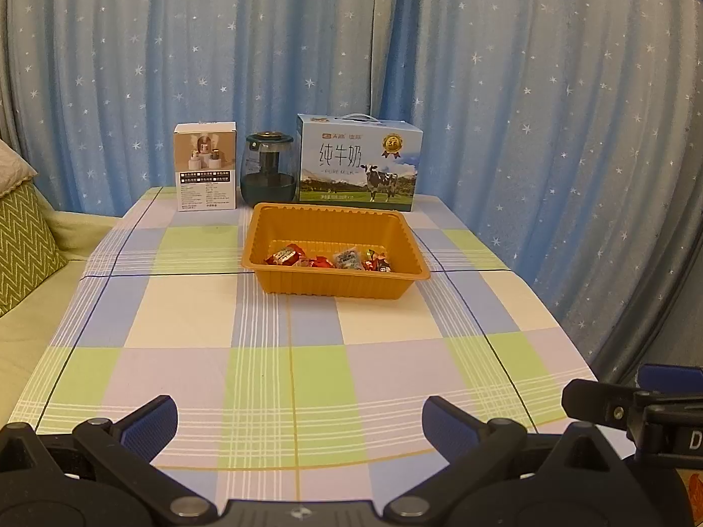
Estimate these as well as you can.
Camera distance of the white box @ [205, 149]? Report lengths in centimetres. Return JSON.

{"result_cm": 73}

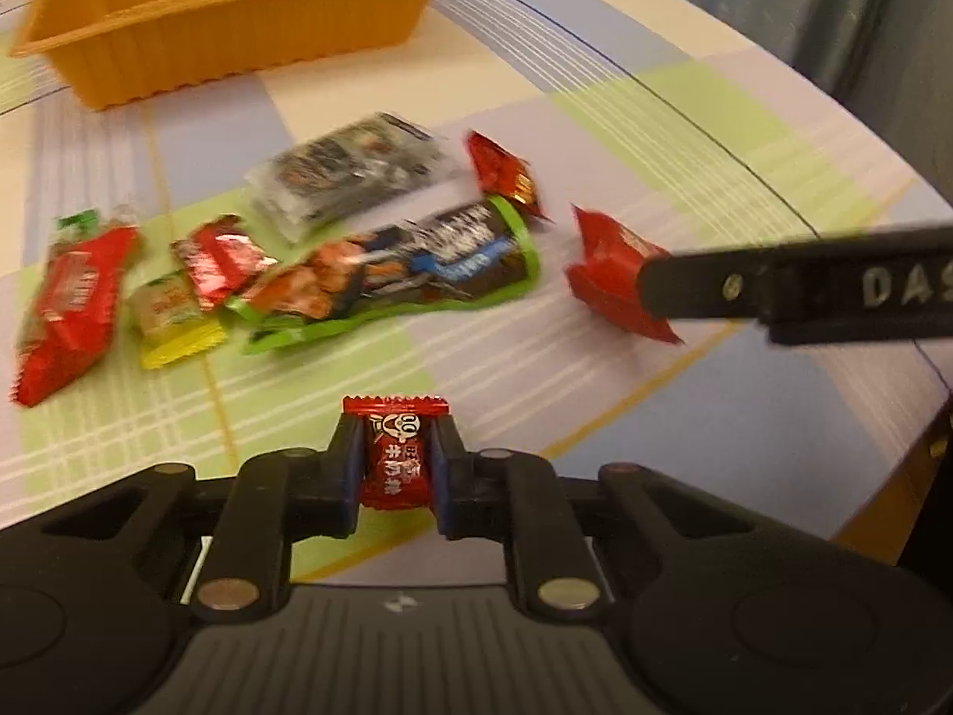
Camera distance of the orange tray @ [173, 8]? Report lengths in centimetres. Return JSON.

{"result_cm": 26}

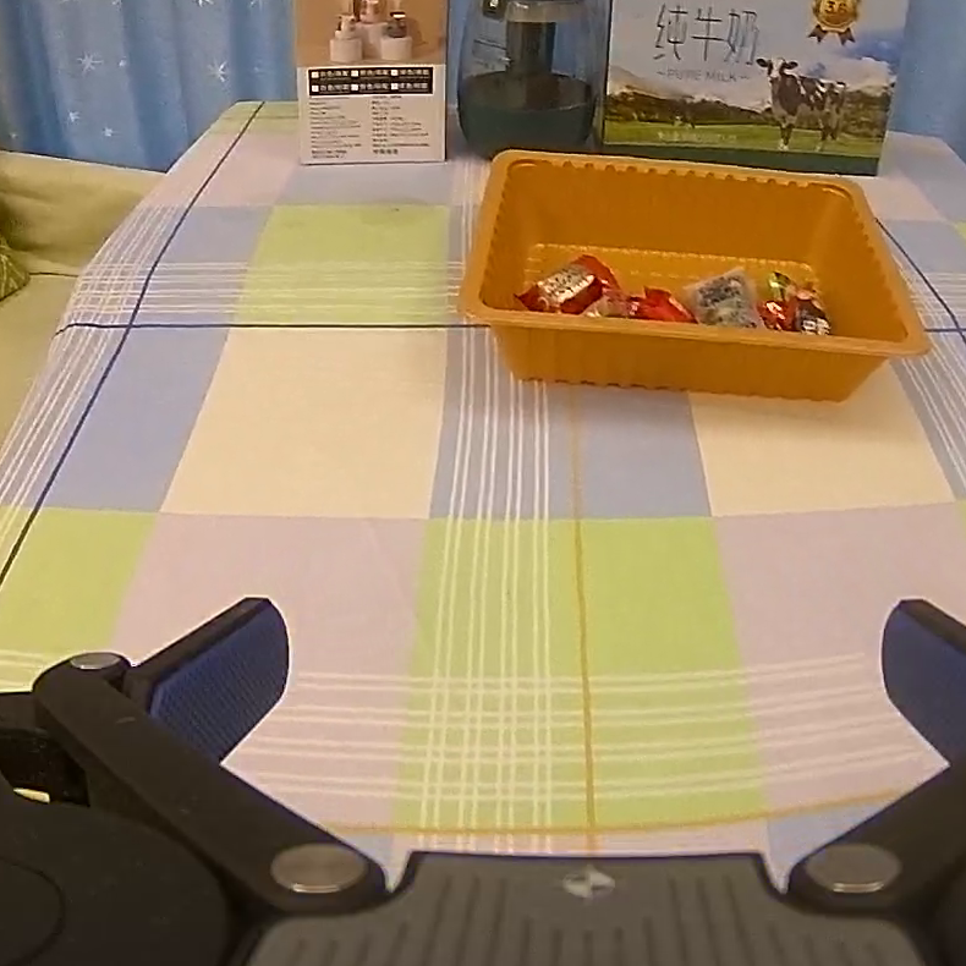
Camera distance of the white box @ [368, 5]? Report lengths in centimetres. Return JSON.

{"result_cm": 71}

